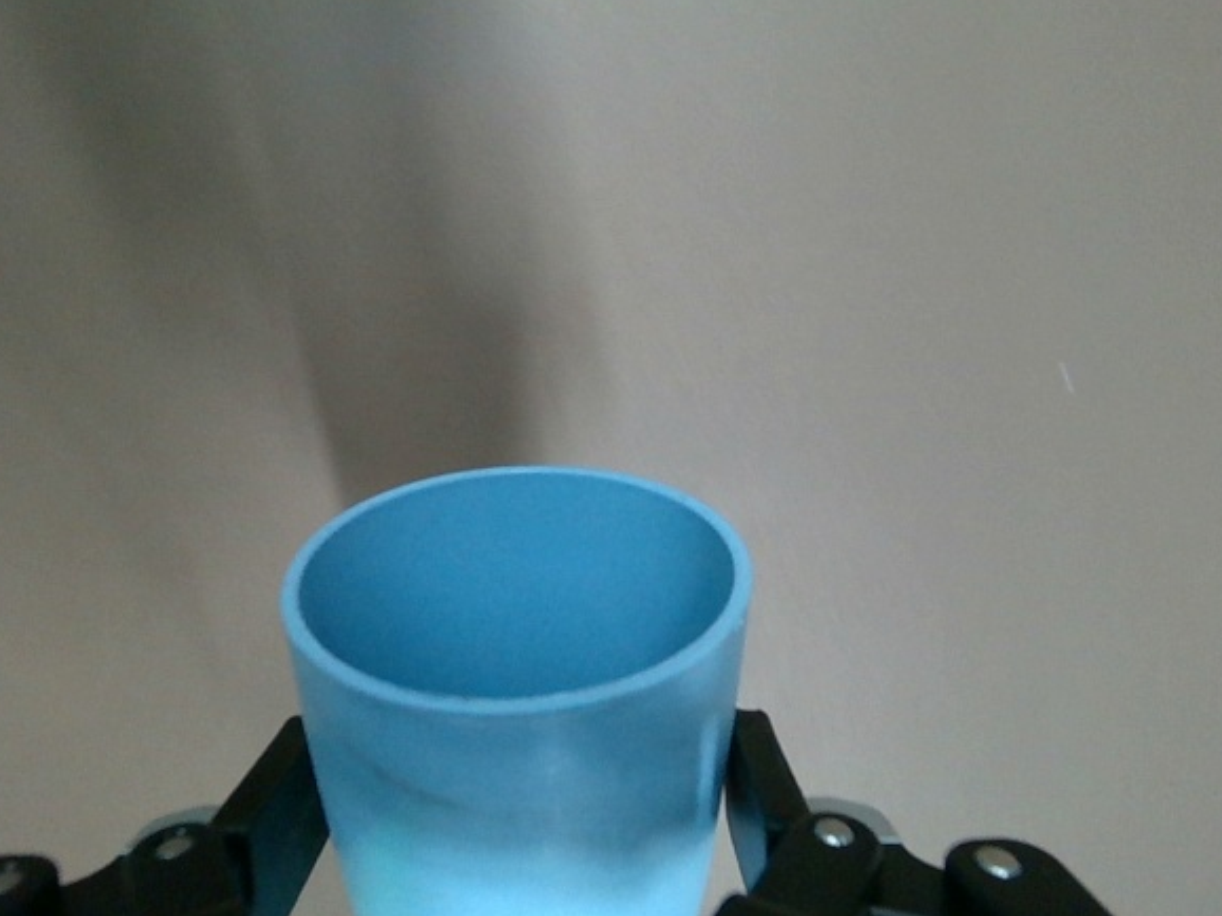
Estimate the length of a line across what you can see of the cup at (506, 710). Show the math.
True span ≈ 7.0 cm
Edges: (302, 710), (733, 710)
Span in pixels = 733 - 302 = 431 px
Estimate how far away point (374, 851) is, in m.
0.131
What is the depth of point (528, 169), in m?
0.267
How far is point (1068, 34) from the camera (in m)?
0.265
